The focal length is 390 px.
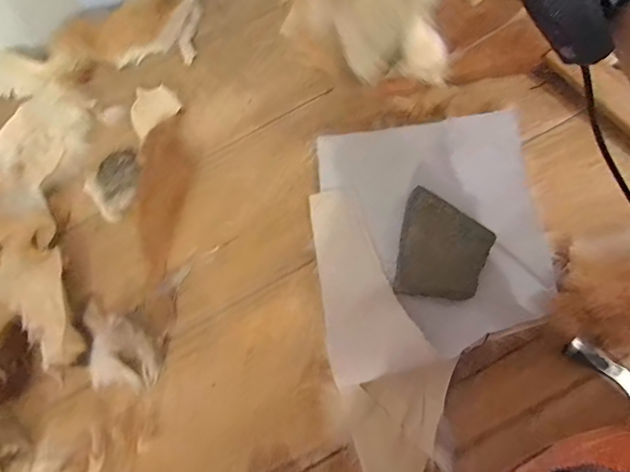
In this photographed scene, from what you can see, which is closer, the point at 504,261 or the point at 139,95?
the point at 504,261

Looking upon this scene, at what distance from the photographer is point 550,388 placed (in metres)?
0.426

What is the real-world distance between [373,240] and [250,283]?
0.171 metres

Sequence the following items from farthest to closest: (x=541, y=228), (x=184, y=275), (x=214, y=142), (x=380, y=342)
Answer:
(x=214, y=142) → (x=184, y=275) → (x=541, y=228) → (x=380, y=342)

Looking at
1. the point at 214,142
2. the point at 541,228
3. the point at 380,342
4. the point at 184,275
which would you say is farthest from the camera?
the point at 214,142

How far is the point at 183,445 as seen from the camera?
1.490ft

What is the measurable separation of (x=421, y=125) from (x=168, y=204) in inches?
14.14

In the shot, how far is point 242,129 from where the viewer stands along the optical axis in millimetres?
582

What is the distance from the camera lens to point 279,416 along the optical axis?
45.1 cm

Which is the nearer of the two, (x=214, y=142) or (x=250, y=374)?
(x=250, y=374)

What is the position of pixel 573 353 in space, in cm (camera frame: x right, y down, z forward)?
(29.5, 13.5, 43.2)

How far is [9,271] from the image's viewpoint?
1.684 ft

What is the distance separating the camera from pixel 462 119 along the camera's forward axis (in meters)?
0.508

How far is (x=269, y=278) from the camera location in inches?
20.01

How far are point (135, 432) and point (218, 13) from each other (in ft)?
2.102

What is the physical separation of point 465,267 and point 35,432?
0.564 meters

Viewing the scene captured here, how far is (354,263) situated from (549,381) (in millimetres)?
258

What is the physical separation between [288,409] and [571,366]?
1.066 feet

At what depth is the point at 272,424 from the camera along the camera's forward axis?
0.451 meters

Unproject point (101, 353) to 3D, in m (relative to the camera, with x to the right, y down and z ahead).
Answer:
(-0.267, 0.148, 0.484)

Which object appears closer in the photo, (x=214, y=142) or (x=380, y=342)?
(x=380, y=342)

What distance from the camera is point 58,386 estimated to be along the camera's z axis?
493mm

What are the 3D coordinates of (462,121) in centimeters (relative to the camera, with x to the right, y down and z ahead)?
(19.4, -15.0, 50.8)
